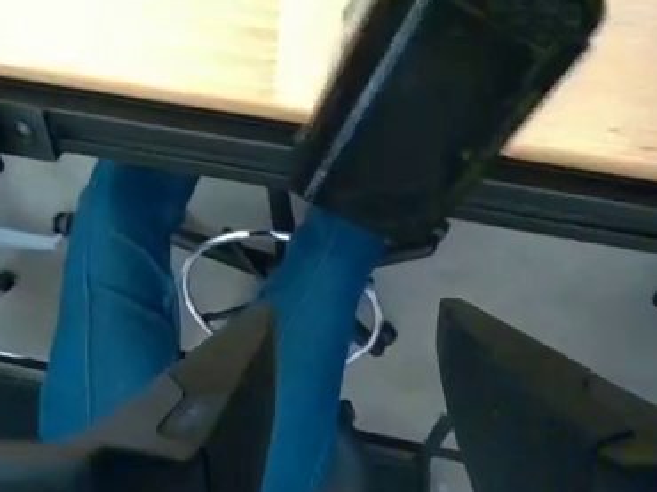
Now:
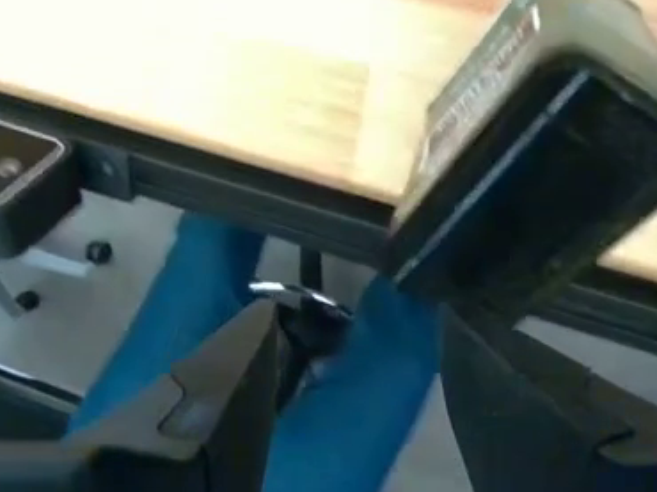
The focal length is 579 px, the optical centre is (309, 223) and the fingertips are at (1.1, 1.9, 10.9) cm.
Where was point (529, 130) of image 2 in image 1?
[416, 7]
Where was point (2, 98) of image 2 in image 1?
out of view
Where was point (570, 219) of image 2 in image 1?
[471, 103]
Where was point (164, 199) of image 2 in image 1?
[92, 153]
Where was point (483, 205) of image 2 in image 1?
[381, 99]
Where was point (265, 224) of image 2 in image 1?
[195, 164]
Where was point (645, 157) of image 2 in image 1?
[539, 20]
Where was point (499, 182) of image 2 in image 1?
[393, 70]
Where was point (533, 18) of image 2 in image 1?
out of view
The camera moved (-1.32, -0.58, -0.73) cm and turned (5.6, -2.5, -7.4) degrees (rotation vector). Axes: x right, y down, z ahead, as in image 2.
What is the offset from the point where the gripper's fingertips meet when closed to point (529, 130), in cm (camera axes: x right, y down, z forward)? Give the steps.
In image 1: (416, 7)
Lens distortion: small
Corrected for the turn = (416, 7) rotated by (-5.6, 2.5, 7.4) degrees = (462, 84)
Disparity in x = 462 - 529 = -67 px
Pixels from centre = 462 - 309 = 153 px
Depth = (focal length * move right - pixels from centre * move ahead) / disparity = (579 * (-1.32) - 153 * (-0.73)) / (-67) = (-764.28 - (-111.69)) / (-67) = -652.59 / (-67) = 9.7 cm
Right of the camera = (x - centre x) * depth / focal length = (529 - 309) * 9.7 / 579 = 3.7 cm
Down from the camera = (y - centre y) * depth / focal length = (130 - 223) * 9.7 / 579 = -1.6 cm
Offset = (right, down, depth) - fingertips = (3.7, -1.6, 9.7) - (1.1, 1.9, 10.9) = (2.6, -3.5, -1.2) cm
If I closed now, would that point be between the fingertips? no
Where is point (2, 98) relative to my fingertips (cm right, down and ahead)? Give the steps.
In image 1: out of view, so can't triangulate
Depth by eye ~ 24.1 cm
Right of the camera = (x - centre x) * depth / focal length = (2 - 309) * 24.1 / 579 = -12.8 cm
Down from the camera = (y - centre y) * depth / focal length = (98 - 223) * 24.1 / 579 = -5.2 cm
Offset = (right, down, depth) - fingertips = (-12.8, -5.2, 24.1) - (1.1, 1.9, 10.9) = (-13.9, -7.1, 13.2) cm
If I closed now, would that point be between the fingertips? no
